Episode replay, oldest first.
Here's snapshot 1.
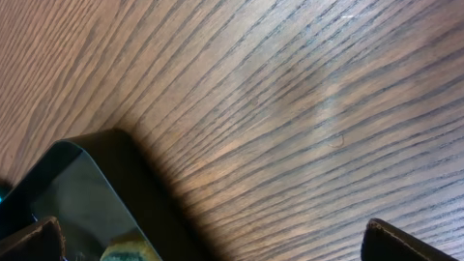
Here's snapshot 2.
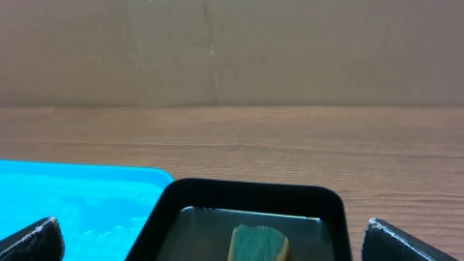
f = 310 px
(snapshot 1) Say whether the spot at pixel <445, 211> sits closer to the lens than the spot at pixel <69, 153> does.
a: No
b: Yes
b
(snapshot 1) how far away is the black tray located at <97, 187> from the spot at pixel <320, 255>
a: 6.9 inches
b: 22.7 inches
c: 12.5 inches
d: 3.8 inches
a
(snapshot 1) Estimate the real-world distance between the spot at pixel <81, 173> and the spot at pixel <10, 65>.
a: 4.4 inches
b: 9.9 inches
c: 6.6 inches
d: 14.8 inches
a
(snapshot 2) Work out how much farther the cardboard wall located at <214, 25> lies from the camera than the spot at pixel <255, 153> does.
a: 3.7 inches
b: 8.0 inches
a
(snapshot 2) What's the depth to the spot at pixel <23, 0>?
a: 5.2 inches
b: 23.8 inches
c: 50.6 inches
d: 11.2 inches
b
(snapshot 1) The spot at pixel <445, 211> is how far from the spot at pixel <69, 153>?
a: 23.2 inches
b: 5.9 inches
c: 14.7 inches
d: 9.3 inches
d
